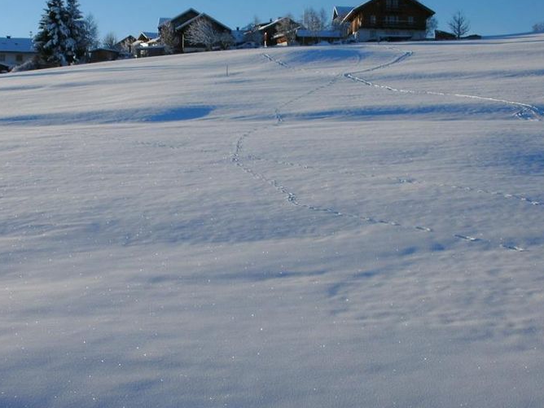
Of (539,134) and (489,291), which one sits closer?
(489,291)

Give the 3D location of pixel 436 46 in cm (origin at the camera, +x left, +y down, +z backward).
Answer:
(-1226, -1171, -4772)

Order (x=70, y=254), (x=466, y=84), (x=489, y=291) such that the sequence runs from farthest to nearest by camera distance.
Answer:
(x=466, y=84) > (x=70, y=254) > (x=489, y=291)

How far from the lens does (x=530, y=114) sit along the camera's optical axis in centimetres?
2315

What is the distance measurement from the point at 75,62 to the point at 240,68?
1340 inches

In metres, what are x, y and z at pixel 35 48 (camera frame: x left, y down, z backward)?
(25.31, -16.64, -67.08)

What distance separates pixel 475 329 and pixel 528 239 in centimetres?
400

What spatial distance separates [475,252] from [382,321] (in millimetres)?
3231

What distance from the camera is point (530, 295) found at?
353 inches

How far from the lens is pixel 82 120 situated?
25787mm

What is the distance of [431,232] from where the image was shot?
11.6 metres

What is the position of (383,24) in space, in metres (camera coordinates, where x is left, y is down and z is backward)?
(-13.03, -20.99, -74.53)

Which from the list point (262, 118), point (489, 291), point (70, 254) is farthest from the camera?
point (262, 118)

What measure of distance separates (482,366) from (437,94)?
21935 mm

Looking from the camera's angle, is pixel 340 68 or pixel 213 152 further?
pixel 340 68

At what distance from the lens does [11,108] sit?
30.1 m

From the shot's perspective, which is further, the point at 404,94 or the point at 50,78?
the point at 50,78

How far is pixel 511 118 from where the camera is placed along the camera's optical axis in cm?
2276

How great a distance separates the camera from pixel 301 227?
39.4ft

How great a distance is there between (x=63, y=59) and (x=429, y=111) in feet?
167

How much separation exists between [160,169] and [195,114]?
33.0ft

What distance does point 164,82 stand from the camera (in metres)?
35.9

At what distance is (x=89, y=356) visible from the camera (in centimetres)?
718
